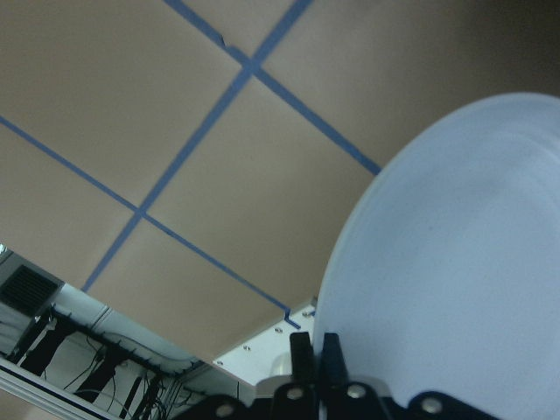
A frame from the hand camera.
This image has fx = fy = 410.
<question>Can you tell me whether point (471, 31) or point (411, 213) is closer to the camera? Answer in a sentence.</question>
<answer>Of point (471, 31) and point (411, 213), the camera is closer to point (411, 213).</answer>
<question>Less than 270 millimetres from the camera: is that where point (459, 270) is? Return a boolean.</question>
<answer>True</answer>
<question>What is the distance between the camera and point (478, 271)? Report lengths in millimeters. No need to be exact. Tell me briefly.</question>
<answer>The scene depth at point (478, 271) is 194 millimetres.</answer>
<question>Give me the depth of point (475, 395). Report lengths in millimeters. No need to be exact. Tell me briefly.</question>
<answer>The depth of point (475, 395) is 205 millimetres.</answer>
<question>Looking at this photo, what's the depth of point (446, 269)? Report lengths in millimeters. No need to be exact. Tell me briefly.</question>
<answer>Point (446, 269) is at a depth of 191 millimetres.</answer>
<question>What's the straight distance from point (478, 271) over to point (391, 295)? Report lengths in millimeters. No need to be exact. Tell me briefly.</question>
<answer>The distance separating point (478, 271) and point (391, 295) is roughly 45 millimetres.</answer>
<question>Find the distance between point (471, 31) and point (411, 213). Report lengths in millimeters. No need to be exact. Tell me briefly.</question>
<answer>The Euclidean distance from point (471, 31) to point (411, 213) measures 174 millimetres.</answer>
